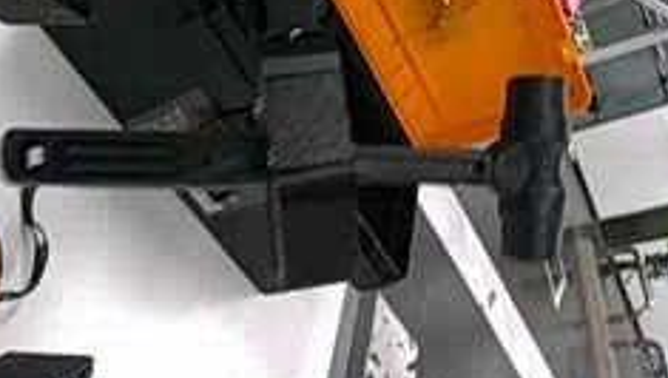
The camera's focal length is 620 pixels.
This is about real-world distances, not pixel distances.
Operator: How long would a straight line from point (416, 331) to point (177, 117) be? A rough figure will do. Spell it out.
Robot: Eight feet.
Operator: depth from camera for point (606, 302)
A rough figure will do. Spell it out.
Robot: Twenty-eight feet.
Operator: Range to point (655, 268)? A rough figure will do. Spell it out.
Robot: Twenty-eight feet.
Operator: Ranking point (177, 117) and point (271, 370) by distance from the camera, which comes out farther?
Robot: Point (271, 370).
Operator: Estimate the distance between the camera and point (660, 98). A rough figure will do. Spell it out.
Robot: Thirty feet.
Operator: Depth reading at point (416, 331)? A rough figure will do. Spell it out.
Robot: Nine feet.
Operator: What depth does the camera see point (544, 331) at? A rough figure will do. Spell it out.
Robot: Seventeen feet.
